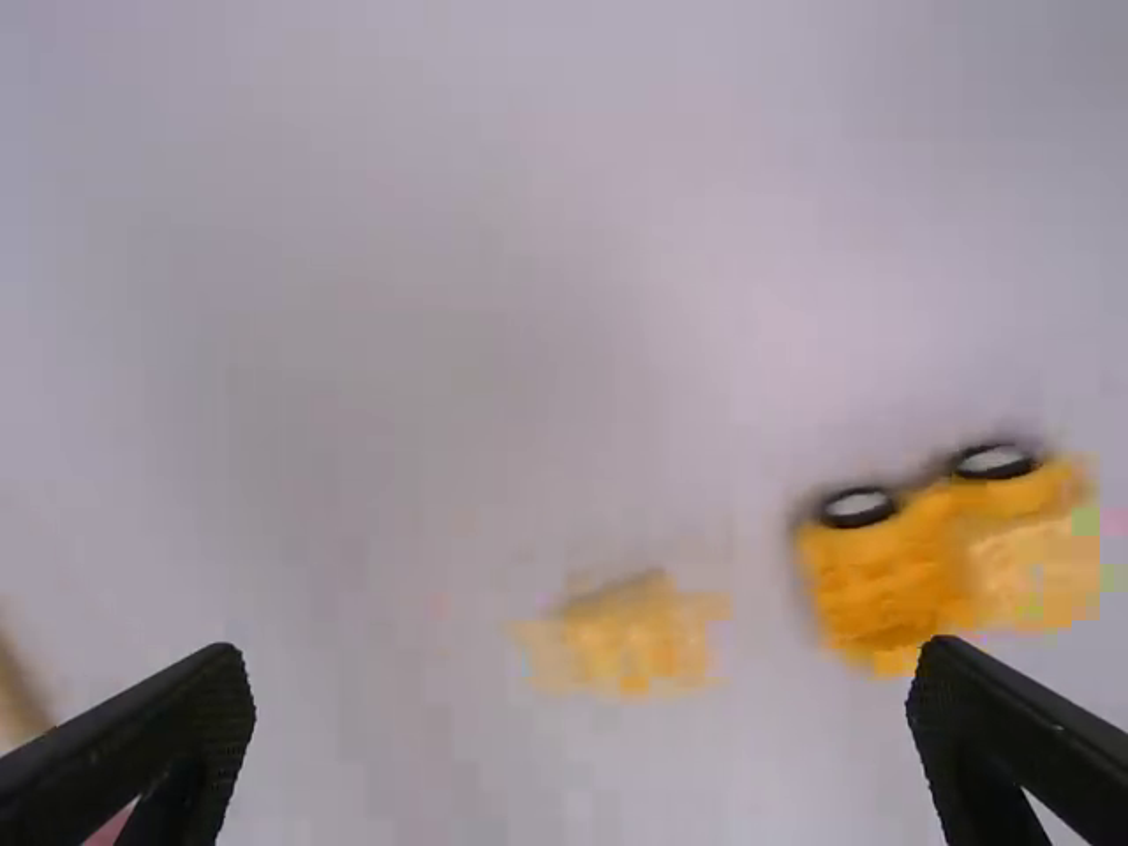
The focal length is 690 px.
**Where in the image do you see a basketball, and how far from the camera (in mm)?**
not found

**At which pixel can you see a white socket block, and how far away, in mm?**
can't see any white socket block

